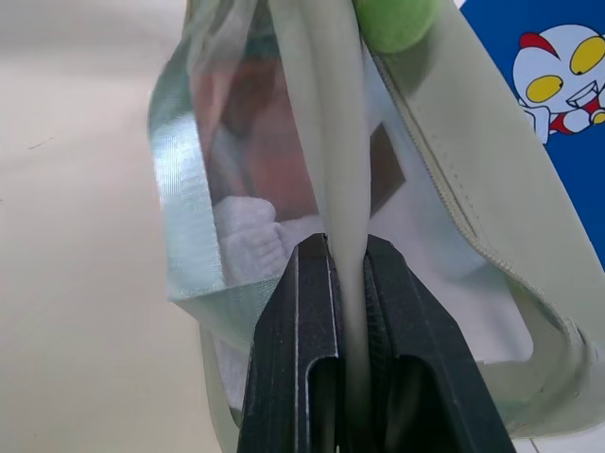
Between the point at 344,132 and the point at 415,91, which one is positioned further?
the point at 415,91

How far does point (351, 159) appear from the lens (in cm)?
7.7

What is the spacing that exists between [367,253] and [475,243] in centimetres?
4.3

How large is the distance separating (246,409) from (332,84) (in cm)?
6.5

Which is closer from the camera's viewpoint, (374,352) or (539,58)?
(374,352)

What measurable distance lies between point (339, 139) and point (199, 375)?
131mm

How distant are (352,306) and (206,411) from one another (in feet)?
0.41

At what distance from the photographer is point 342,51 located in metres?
0.08

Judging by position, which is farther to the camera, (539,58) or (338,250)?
(539,58)

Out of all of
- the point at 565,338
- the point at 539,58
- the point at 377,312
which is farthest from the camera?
the point at 539,58

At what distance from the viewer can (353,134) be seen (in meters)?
0.08

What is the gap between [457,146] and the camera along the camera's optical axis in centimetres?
10.5

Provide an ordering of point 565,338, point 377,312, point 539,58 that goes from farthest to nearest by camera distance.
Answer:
point 539,58 > point 565,338 > point 377,312

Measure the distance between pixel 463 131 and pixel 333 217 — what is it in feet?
0.18

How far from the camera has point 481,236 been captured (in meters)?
0.10

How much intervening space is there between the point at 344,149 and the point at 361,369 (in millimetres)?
43

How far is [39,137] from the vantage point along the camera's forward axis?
19.5 centimetres

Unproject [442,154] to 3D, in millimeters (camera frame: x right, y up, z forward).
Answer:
(41, 20, 106)

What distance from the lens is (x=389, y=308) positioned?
6.2 centimetres

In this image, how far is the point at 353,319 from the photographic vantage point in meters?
0.07

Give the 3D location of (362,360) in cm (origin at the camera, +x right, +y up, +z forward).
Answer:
(1.1, -2.4, 6.6)

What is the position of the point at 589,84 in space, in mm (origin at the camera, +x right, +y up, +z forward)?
(206, 101, 262)

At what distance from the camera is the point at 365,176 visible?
0.254 feet
